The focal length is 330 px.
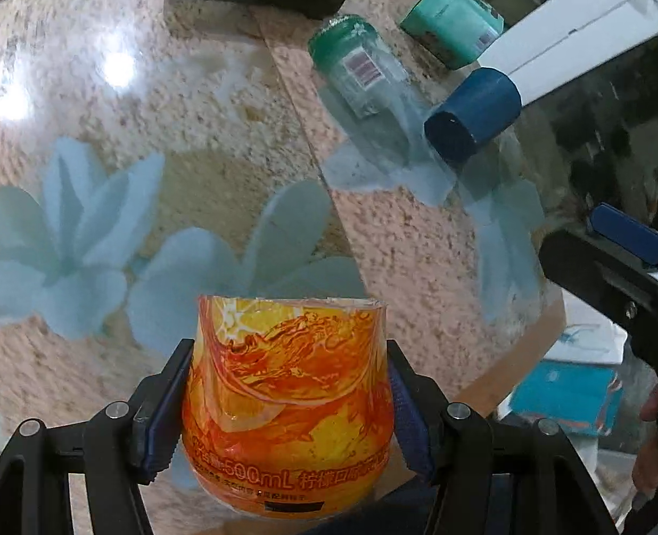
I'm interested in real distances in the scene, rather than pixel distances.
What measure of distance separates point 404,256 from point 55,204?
287 mm

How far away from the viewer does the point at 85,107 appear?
0.183m

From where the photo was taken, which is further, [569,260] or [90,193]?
[90,193]

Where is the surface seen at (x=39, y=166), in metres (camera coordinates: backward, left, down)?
(-0.166, 0.217, -0.077)

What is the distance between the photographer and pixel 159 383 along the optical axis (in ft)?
0.258

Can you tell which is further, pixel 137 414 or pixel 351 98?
pixel 351 98

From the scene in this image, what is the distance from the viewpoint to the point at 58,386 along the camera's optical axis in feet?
0.532

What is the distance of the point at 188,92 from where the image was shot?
0.219 m

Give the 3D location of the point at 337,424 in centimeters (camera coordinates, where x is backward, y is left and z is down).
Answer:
(-6.8, -0.3, 3.5)

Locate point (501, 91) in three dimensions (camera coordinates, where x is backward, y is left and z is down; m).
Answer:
(-0.276, -0.189, -0.183)

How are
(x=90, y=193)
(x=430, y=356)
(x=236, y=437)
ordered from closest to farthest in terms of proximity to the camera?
(x=236, y=437), (x=90, y=193), (x=430, y=356)

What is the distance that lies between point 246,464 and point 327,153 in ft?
0.799

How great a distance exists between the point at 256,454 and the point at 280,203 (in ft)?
0.661

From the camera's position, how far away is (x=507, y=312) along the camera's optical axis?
337 mm

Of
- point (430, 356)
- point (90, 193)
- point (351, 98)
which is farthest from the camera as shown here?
point (430, 356)

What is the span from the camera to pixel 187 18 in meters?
0.221

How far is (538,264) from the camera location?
37.5 cm

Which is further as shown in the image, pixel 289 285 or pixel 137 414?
pixel 289 285

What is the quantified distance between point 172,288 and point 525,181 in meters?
0.442

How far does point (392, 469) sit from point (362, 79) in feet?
1.115

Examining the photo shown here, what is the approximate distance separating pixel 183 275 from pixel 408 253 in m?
0.186

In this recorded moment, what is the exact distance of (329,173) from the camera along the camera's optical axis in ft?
0.855

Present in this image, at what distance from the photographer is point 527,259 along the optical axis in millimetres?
364
